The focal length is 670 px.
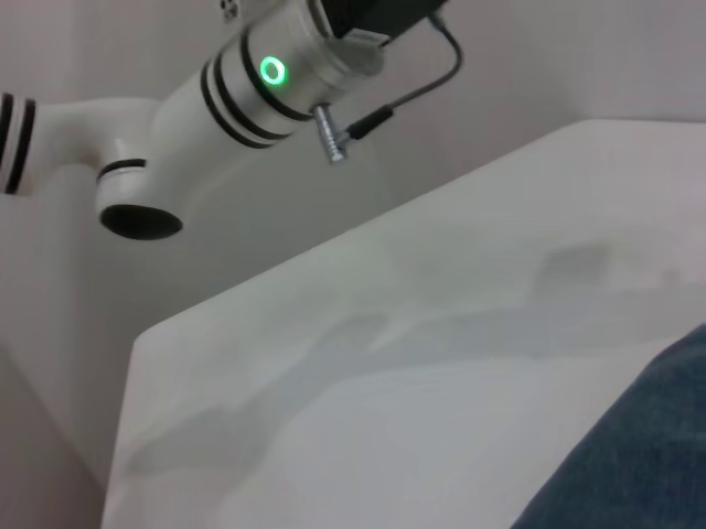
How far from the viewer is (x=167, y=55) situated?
2.847ft

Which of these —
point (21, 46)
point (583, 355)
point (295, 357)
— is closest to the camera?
point (583, 355)

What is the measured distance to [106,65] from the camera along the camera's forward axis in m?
0.88

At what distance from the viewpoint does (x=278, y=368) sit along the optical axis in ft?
1.69

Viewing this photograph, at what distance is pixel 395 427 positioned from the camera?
0.38 metres

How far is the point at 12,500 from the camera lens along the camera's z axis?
4.348 feet

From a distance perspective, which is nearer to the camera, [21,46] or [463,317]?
[463,317]

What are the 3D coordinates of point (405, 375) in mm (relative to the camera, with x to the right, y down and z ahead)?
(29, 70, 428)

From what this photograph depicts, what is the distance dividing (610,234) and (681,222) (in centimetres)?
4.7

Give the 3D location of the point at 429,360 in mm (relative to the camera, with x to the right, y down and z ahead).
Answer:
(45, 61, 432)

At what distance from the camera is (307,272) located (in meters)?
0.70

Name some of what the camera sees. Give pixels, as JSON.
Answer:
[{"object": "denim", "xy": [640, 463]}]

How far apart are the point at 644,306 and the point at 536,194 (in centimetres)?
26.0

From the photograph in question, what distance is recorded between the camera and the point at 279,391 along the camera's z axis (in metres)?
0.48

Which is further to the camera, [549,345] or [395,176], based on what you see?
[395,176]

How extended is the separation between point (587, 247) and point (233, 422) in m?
0.28

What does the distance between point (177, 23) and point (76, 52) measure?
0.14 m

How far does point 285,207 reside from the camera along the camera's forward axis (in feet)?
3.52
